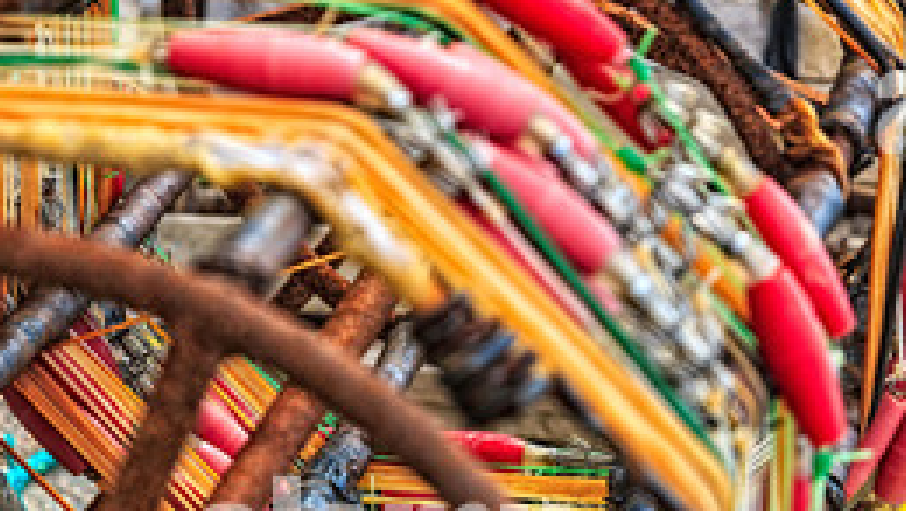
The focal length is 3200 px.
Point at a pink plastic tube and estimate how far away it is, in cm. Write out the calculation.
Position in the image: (473, 89)
Opposite edges: (355, 33), (599, 148)
Apparent size = √((599 − 355)² + (148 − 33)²) = 270 px
Physical size ≈ 10.7 cm
Distance = focal length × physical size ÷ apparent size = 3200 × 10.7 ÷ 270 = 126.8 cm
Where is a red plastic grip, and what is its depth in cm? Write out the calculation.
Position in the image: (267, 64)
Opposite edges: (166, 50), (362, 71)
Apparent size = √((362 − 166)² + (71 − 50)²) = 197 px
Physical size ≈ 7.8 cm
Distance = focal length × physical size ÷ apparent size = 3200 × 7.8 ÷ 197 = 126.7 cm
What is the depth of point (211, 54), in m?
1.277
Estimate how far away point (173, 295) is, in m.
1.199
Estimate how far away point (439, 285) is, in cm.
123.9
